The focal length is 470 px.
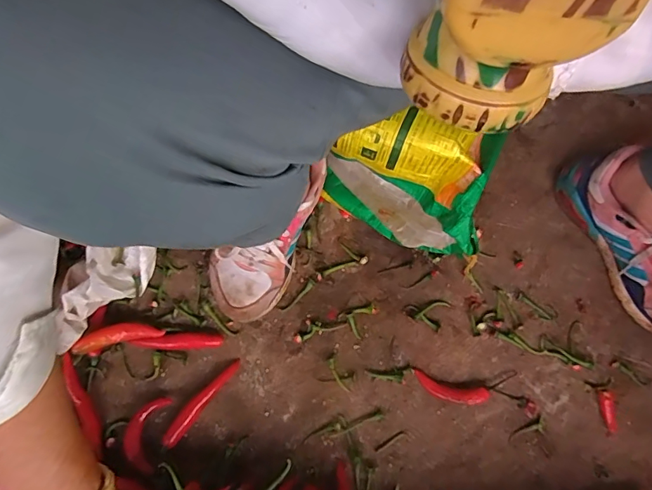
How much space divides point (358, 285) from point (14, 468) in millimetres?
376

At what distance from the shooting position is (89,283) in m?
0.478

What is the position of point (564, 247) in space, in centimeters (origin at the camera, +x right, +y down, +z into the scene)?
(30.4, 0.3, 59.8)

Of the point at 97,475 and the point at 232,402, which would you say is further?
the point at 232,402

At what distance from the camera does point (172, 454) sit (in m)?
0.510

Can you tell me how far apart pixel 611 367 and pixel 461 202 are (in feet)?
0.910

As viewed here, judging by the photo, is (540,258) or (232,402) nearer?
(232,402)

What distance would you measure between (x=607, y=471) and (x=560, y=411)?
0.074m

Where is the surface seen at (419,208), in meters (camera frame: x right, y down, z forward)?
(0.110, -0.043, 0.552)

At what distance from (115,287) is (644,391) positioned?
609 millimetres

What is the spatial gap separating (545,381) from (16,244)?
53.9cm

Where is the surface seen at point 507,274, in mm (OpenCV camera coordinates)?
(226, 37, 586)

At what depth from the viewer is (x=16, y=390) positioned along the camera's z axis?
28.3 centimetres

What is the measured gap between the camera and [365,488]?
51.0 centimetres

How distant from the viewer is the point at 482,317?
56.6 centimetres

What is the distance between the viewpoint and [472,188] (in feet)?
1.595

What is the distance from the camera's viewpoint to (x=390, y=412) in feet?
1.762

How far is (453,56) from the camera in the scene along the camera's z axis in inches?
5.89

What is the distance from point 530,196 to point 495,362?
0.221m

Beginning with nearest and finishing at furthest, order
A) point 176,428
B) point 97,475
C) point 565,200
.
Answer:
point 97,475 < point 176,428 < point 565,200

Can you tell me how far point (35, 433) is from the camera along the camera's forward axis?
30.5cm

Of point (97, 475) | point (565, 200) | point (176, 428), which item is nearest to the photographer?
point (97, 475)
